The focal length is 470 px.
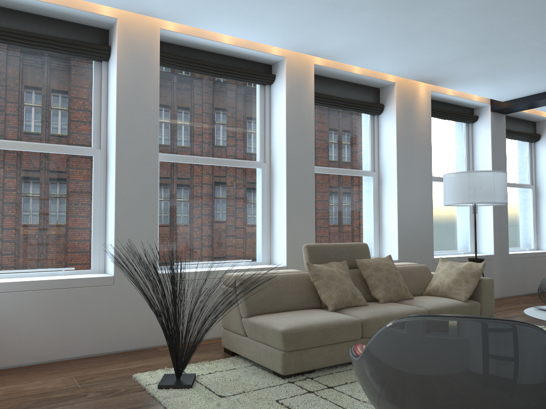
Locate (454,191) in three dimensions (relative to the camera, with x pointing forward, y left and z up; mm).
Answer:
(5405, -2069, 143)

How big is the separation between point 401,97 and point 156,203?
3.63 m

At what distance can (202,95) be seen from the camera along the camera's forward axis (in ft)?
16.8

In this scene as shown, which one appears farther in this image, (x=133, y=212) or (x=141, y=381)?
(x=133, y=212)

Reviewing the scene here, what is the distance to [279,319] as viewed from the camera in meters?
3.66

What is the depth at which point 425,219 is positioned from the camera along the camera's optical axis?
6415 millimetres

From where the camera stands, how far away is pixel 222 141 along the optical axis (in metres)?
5.23

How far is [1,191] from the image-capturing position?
4.03m

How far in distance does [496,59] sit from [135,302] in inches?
184

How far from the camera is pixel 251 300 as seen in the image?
12.7ft

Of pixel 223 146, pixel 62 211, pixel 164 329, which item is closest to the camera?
pixel 164 329

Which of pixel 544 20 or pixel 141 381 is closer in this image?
pixel 141 381

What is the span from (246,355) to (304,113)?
9.24ft

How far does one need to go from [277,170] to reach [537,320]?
3537 mm

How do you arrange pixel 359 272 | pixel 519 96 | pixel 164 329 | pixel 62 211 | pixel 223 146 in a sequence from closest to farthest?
pixel 164 329
pixel 62 211
pixel 359 272
pixel 223 146
pixel 519 96

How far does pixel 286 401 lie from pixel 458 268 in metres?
2.66

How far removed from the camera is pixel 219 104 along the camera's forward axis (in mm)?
5230

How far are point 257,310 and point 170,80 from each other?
8.52ft

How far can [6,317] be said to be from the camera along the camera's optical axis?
12.2 feet

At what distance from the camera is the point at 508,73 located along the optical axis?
5.85 metres

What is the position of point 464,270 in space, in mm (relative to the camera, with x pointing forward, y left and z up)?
(4761, -1930, -663)

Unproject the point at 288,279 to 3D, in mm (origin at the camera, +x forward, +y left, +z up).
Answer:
(4156, -134, -663)

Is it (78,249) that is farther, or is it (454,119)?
(454,119)
